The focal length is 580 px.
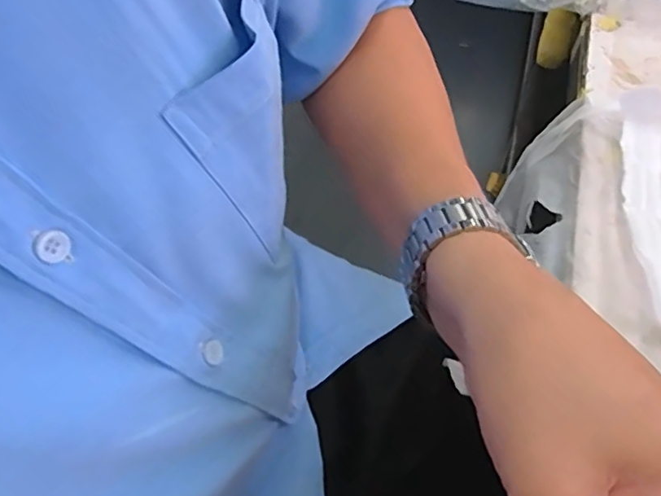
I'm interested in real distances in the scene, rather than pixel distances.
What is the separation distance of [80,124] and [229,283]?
9.7 centimetres

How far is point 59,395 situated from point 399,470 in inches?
12.62

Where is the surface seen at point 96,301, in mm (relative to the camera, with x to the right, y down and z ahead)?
(-82, 19, 213)

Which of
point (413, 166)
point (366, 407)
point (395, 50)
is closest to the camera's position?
point (413, 166)

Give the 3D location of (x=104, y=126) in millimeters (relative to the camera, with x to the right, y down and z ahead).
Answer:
(-73, -39, 194)

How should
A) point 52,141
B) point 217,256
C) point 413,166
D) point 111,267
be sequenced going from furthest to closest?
point 413,166, point 217,256, point 111,267, point 52,141

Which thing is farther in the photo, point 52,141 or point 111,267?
point 111,267

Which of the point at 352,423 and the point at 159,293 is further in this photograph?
the point at 352,423

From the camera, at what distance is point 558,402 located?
181 mm

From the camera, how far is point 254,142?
0.773ft

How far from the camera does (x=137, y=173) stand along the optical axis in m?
0.207

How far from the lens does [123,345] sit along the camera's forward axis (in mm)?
225

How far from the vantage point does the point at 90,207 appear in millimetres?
200

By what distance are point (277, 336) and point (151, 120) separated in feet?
0.439

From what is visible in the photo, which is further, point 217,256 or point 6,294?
point 217,256

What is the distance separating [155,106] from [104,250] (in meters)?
0.053

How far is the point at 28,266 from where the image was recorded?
19.1 centimetres

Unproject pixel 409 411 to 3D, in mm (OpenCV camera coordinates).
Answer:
(60, 124, 439)

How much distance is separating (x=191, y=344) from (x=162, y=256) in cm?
4.6

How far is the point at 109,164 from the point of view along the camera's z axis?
0.200m

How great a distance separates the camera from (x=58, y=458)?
0.208 metres

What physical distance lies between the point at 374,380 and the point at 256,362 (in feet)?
0.533

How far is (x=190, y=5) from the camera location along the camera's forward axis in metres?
0.203
